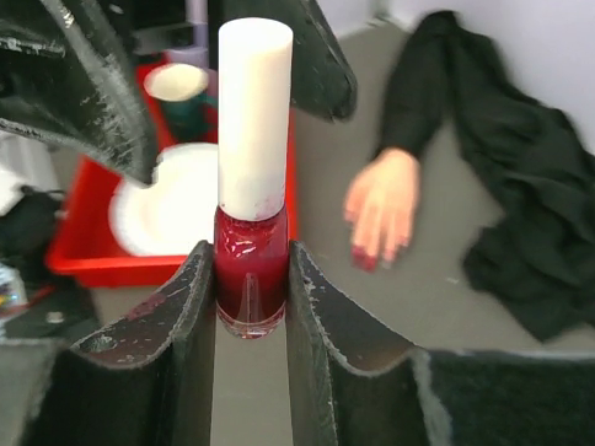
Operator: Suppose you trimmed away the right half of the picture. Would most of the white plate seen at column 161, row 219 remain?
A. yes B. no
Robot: A.
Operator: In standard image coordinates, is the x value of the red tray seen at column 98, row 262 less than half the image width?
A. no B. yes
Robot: B.
